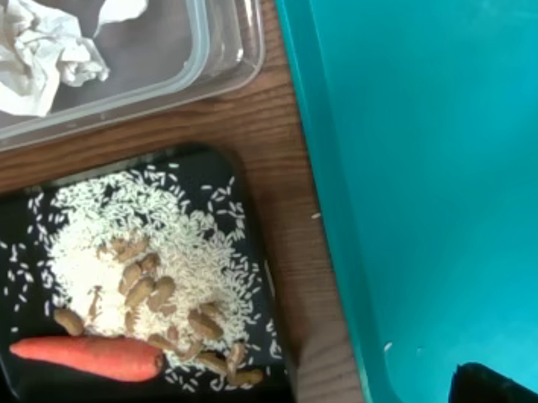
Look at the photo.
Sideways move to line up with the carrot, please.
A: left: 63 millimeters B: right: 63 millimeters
A
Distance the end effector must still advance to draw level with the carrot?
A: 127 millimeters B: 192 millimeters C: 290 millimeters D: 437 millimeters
B
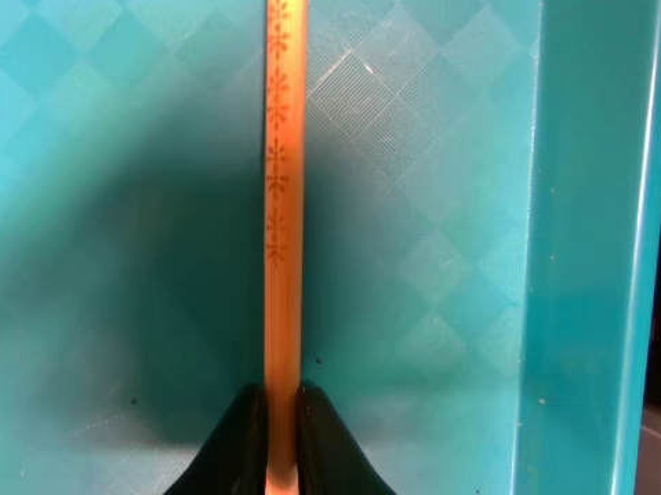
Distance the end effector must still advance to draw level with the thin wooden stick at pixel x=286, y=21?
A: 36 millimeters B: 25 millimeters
B
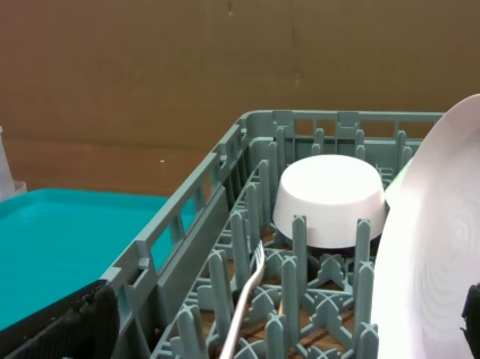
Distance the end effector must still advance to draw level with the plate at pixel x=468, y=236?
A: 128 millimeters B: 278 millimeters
A
